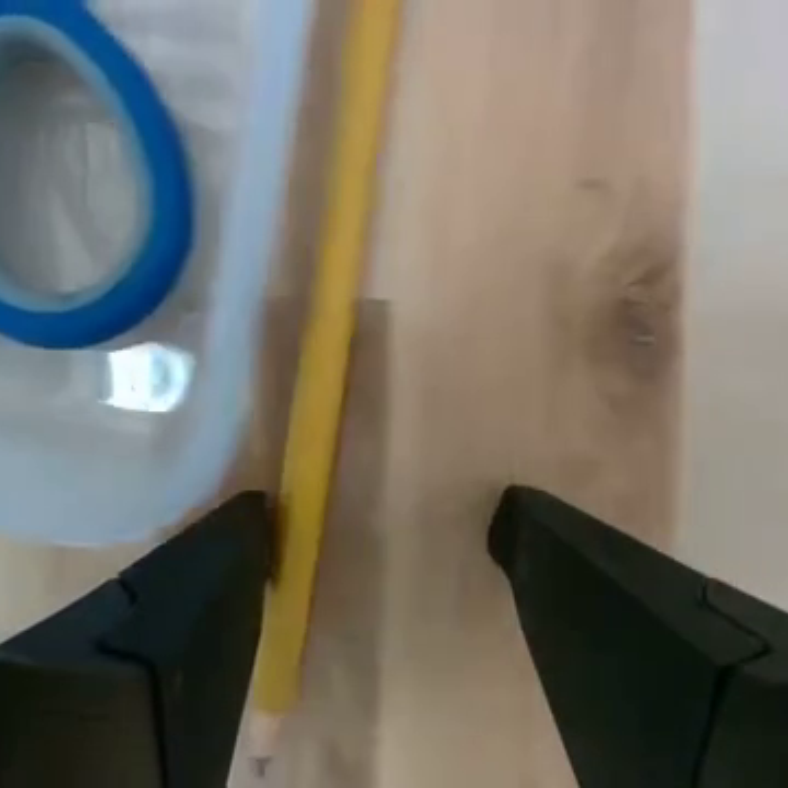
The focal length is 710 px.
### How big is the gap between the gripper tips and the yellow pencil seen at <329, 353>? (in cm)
roughly 3.2 cm

